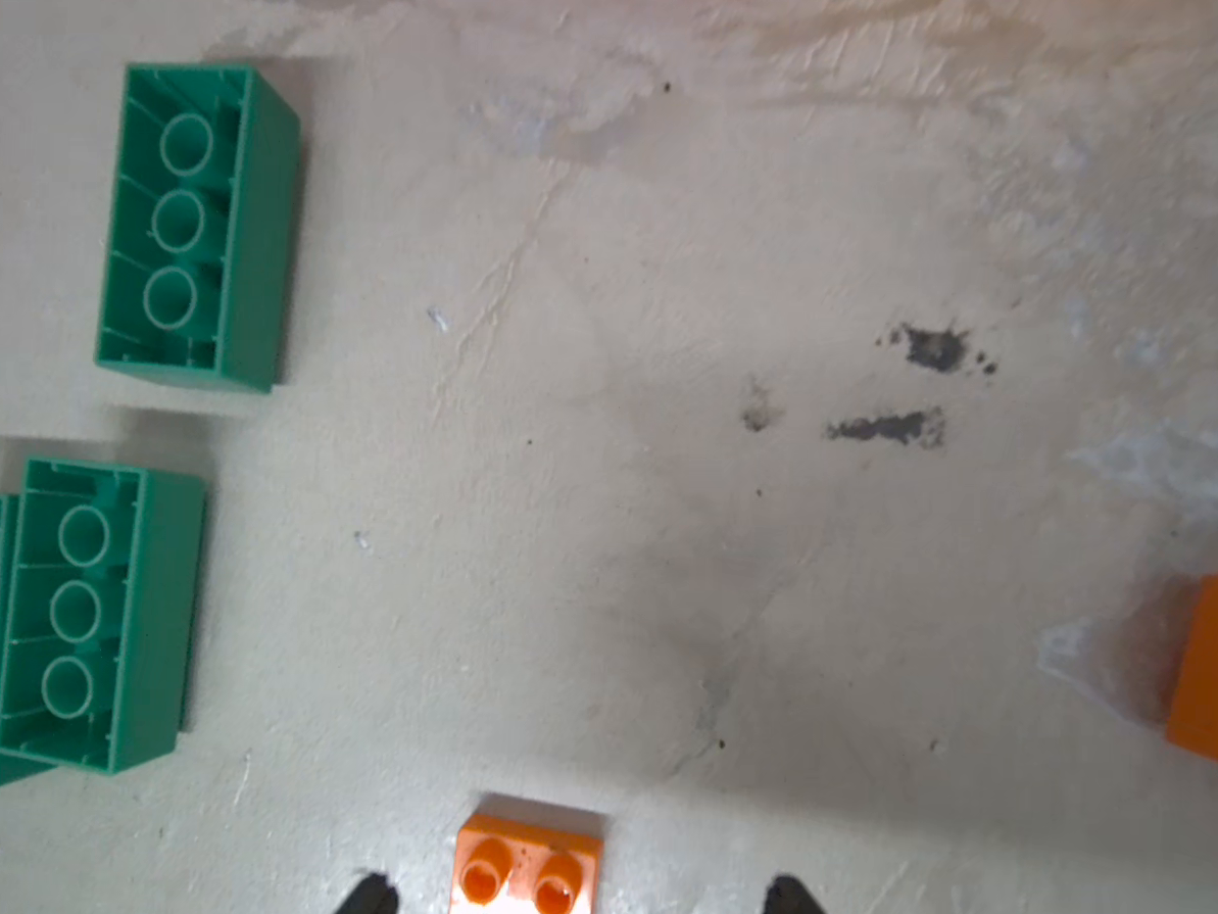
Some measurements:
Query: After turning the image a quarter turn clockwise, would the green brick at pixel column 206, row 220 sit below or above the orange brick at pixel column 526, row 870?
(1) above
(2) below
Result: (1) above
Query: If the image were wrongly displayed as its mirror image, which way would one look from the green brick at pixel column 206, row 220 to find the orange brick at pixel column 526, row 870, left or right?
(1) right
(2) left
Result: (2) left
